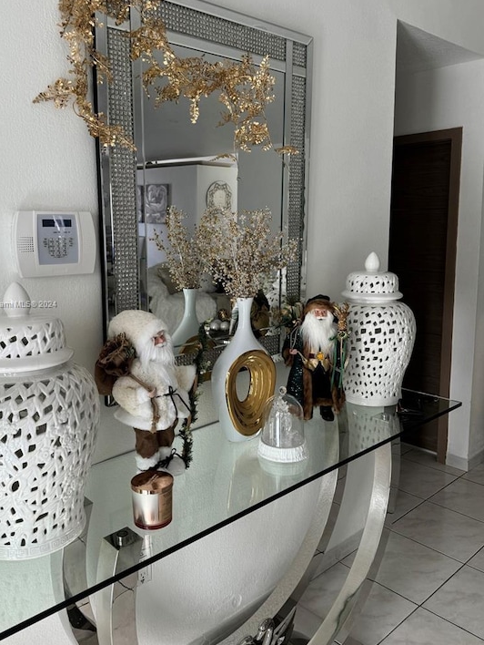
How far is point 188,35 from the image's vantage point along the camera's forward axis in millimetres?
1392

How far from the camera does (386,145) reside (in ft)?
7.09

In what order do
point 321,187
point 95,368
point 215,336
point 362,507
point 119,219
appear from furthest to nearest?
point 362,507, point 321,187, point 215,336, point 119,219, point 95,368

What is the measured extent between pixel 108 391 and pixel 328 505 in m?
1.12

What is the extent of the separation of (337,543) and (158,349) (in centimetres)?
161

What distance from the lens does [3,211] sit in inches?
44.8

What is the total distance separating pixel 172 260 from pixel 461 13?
200 centimetres

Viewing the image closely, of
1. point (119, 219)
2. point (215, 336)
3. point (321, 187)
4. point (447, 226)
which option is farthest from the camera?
point (447, 226)

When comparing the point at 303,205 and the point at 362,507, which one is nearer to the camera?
the point at 303,205

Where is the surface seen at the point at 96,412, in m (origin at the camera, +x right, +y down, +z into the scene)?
(-0.28, 0.17, 1.05)

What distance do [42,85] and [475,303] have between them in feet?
8.42

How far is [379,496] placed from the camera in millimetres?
1900

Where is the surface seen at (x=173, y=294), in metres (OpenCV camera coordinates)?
(-0.18, -0.07, 1.45)

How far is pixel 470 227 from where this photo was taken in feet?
9.87

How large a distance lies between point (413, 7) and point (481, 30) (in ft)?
2.29

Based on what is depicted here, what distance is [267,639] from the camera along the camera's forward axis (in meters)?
1.64

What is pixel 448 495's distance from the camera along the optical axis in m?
2.97

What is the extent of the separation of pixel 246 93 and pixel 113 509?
44.0 inches

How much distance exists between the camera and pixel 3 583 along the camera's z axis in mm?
950

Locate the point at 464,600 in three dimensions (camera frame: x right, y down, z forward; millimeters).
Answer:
(846, 1057, 2161)

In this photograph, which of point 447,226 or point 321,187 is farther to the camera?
point 447,226

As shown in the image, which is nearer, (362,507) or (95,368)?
(95,368)

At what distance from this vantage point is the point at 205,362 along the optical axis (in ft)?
5.06
